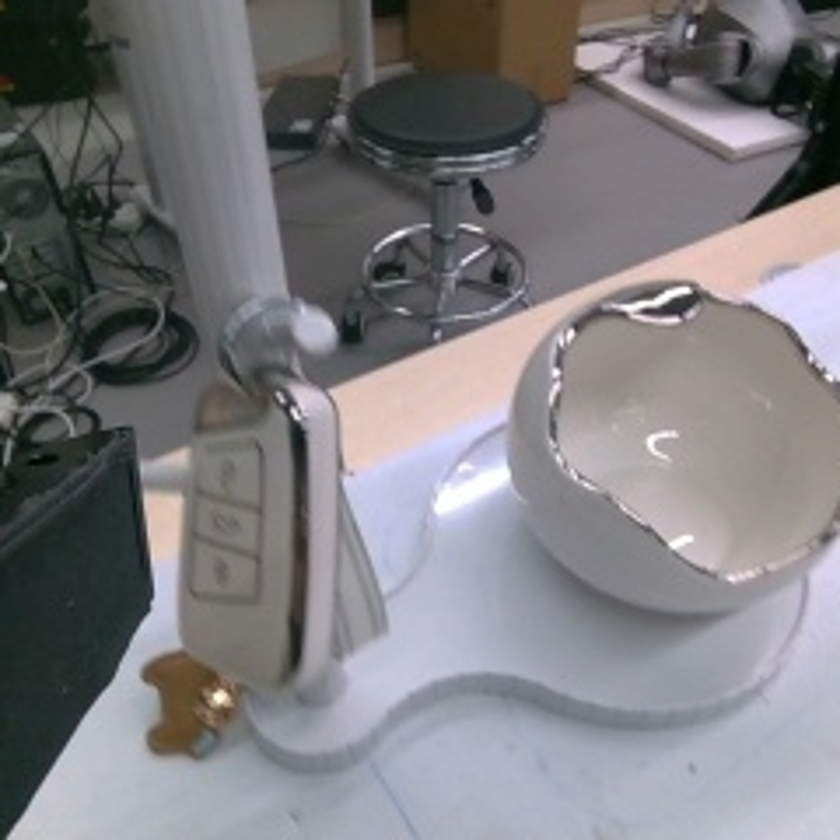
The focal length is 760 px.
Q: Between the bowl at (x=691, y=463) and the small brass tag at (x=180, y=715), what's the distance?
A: 23.9 centimeters
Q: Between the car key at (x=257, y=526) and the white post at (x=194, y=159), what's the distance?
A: 7.5 centimeters
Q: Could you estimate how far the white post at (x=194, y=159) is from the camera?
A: 14.3 centimeters
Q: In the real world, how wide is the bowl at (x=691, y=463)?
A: 12.4 centimeters
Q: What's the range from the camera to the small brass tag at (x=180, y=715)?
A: 28.7 centimeters
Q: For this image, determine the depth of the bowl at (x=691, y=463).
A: 34.3 centimeters
